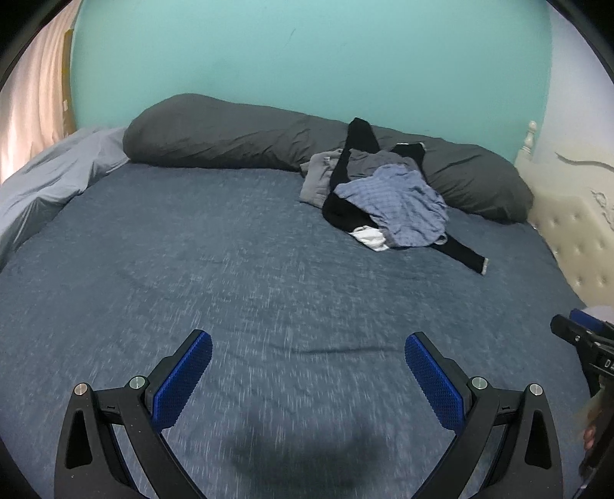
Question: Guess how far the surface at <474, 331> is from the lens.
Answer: Approx. 0.378 metres

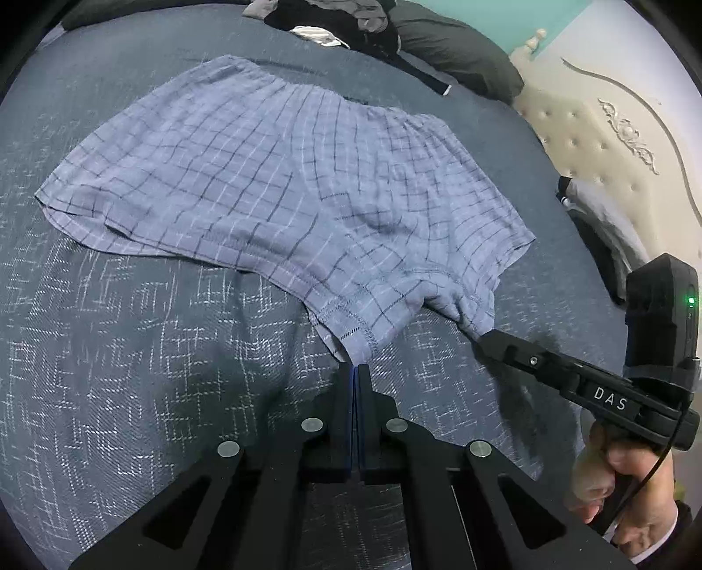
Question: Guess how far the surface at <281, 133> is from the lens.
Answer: Approx. 0.170 metres

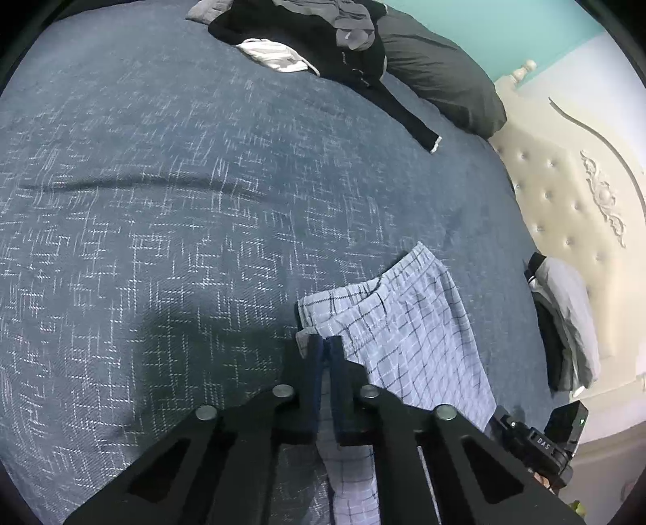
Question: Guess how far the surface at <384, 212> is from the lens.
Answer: Approx. 0.241 metres

